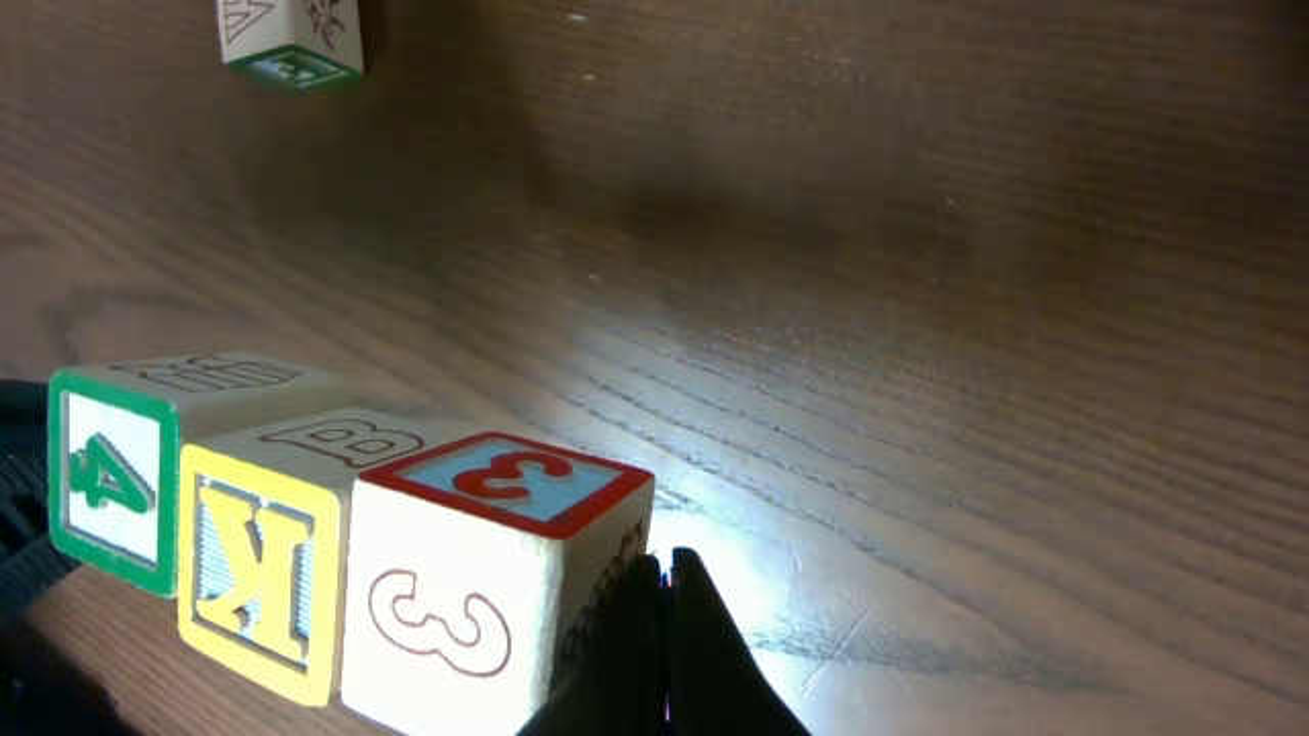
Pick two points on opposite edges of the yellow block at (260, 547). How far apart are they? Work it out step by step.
Physical size ≈ 3.0 cm
Edges: (257, 682), (263, 470)
Apparent size = √((263 - 257)² + (682 - 470)²) = 212 px
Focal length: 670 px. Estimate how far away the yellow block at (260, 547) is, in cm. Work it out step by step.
Distance from the camera = focal length × physical size / apparent size = 670 × 3.0 / 212 = 9.5 cm
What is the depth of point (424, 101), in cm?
21.9
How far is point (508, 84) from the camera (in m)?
0.208
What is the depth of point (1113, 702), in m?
0.163
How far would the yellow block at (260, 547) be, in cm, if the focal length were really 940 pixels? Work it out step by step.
Distance from the camera = focal length × physical size / apparent size = 940 × 3.0 / 212 = 13.3 cm
